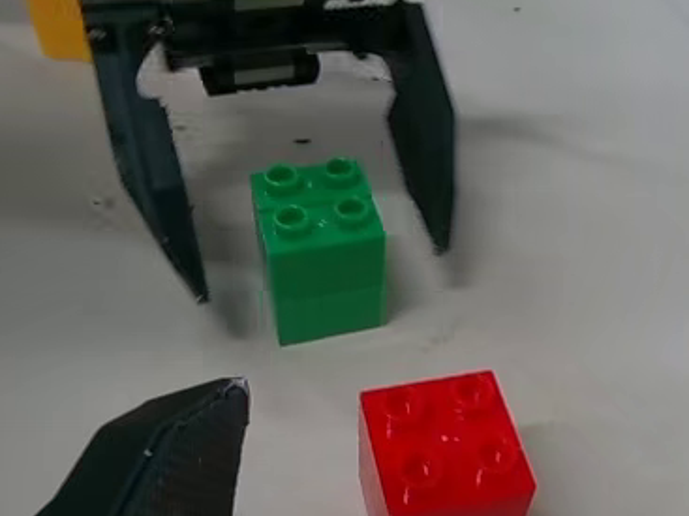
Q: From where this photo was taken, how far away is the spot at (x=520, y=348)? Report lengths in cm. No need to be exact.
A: 20 centimeters
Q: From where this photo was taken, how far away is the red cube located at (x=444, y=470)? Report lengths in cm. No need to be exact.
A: 14 centimeters
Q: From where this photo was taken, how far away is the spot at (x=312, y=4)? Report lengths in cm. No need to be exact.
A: 22 centimeters
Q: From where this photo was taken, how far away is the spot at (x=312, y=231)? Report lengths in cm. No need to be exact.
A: 19 centimeters
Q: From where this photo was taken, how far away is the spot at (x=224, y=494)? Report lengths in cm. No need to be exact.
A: 9 centimeters
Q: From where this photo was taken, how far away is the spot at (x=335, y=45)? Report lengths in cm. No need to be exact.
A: 23 centimeters
